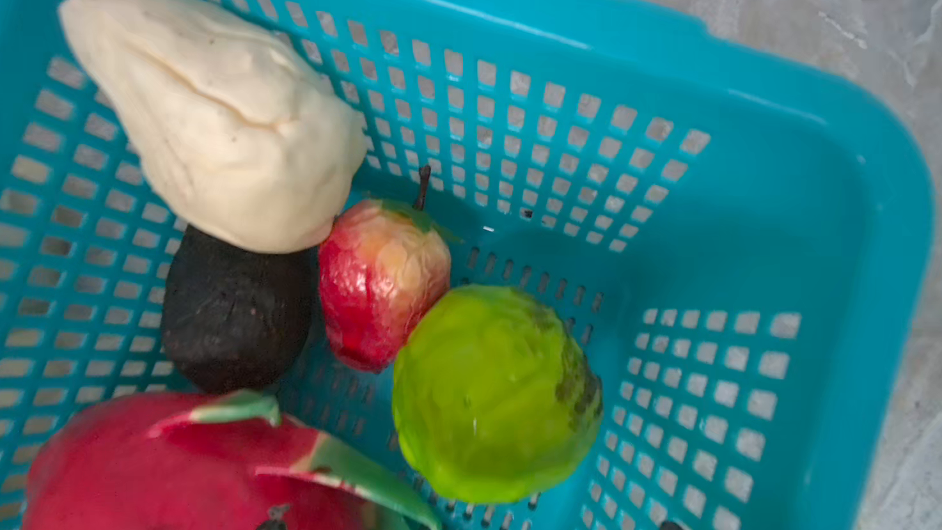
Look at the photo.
**From the camera's viewpoint, on which side of the green fruit at (495,395) is the black rough-skinned fruit at (240,296) located: left or right?
[A] right
[B] left**
[B]

**Spin the picture half a turn in its own plane. Which side of the black rough-skinned fruit at (240,296) is the green fruit at (495,395) on then, right or left?
[A] left
[B] right**
[A]

**If the small red fruit at (385,257) slides right in the image, does the sideways gap between it and the dragon fruit at (163,475) get smaller?
[A] no
[B] yes**
[A]

**Measuring distance in pixels from the image's bottom edge, which of the green fruit at (495,395) or the dragon fruit at (163,475) is closer?
[A] the green fruit
[B] the dragon fruit**
[B]

**Should I advise someone starting from the dragon fruit at (163,475) to search to the right in the image for the small red fruit at (385,257)?
[A] no
[B] yes**
[B]

**With pixel rows counted downward from the top edge, which has the larger row number, the green fruit at (495,395) or the small red fruit at (385,257)?
[A] the small red fruit
[B] the green fruit**
[B]

